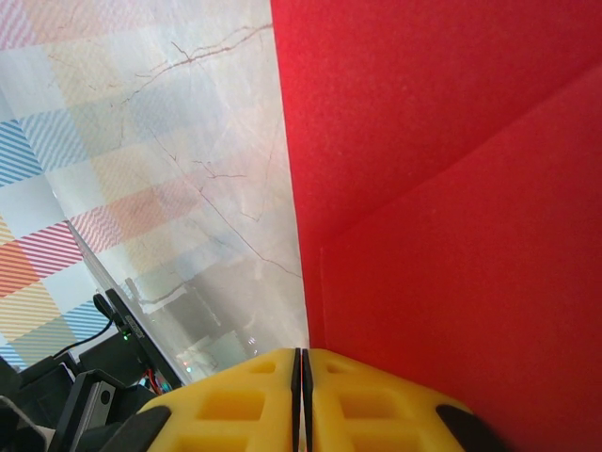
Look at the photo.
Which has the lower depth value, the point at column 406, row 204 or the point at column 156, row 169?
point at column 406, row 204
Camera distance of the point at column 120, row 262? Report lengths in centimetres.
31.5
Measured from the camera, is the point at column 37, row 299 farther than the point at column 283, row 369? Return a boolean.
true
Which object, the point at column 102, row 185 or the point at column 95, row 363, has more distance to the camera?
point at column 95, row 363
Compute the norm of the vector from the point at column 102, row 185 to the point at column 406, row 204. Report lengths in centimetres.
22.4
